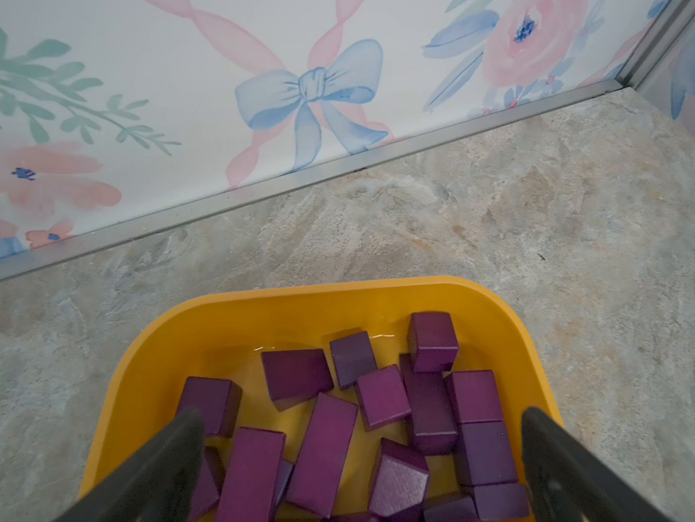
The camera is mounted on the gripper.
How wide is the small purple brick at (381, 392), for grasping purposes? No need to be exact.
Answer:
0.03 meters wide.
